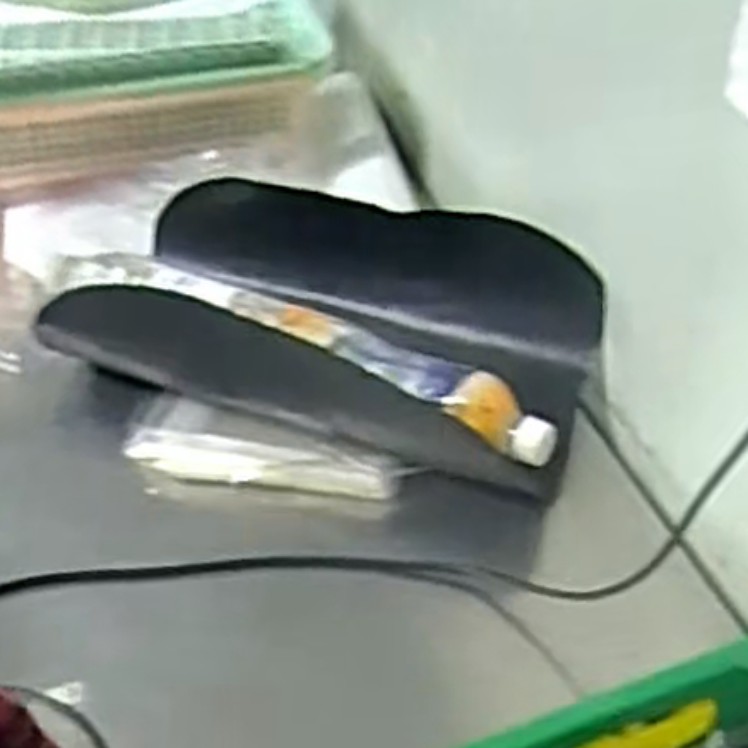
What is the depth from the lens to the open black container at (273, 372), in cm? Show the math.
Edges: (47, 300), (567, 461)
Physical span across the line of sight ≈ 39.2 cm
Apparent span = √((567 − 47)² + (461 − 300)²) = 544 px
Focal length ≈ 1250 px
Distance = focal length × physical span / apparent span = 1250 × 39.2 / 544 = 90.1 cm
